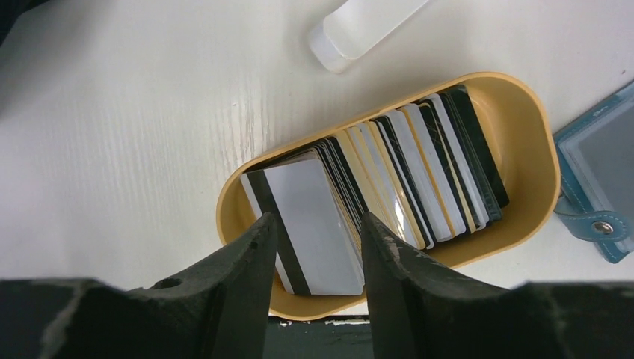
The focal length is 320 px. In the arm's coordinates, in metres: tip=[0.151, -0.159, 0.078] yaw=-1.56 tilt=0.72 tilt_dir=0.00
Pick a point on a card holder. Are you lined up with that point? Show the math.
Card holder: at (595, 153)
Spot straight below the gripper: (317, 205)
Gap right in the image ≈ 0.183 m
Gap up in the image ≈ 0.024 m
Image right, in the arm's axes = (cos(yaw), sin(yaw)) = (cos(-1.56), sin(-1.56)) = (0.011, -1.000)
Image up, in the arm's axes = (-sin(yaw), cos(yaw)) = (1.000, 0.011)
Move = gap right · image right + gap up · image up = 0.183 · (0.011, -1.000) + 0.024 · (1.000, 0.011) = (0.026, -0.183) m
Goal = tip + move = (0.151, -0.159) + (0.026, -0.183) = (0.177, -0.342) m
Length of the move = √(0.026² + (-0.183)²) = 0.185 m
Lined up (within 0.02 m)? 0.185 ≥ 0.02, so no
